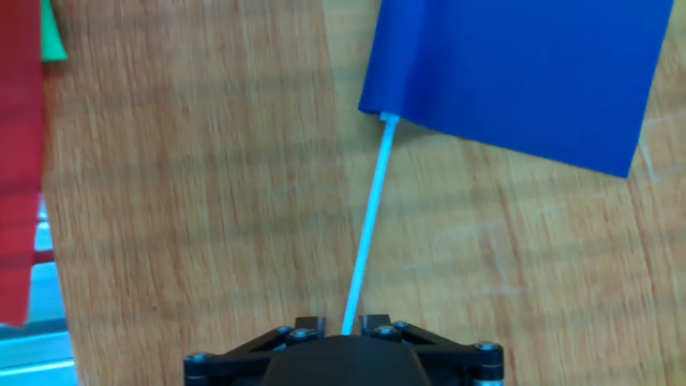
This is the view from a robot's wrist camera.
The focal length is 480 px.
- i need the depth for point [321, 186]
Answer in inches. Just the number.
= 10.9
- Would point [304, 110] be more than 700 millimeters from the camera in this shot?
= no
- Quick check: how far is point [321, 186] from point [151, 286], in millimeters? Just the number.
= 111
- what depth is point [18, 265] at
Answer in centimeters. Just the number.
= 26.7
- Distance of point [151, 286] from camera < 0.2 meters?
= no
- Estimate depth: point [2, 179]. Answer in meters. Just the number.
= 0.262
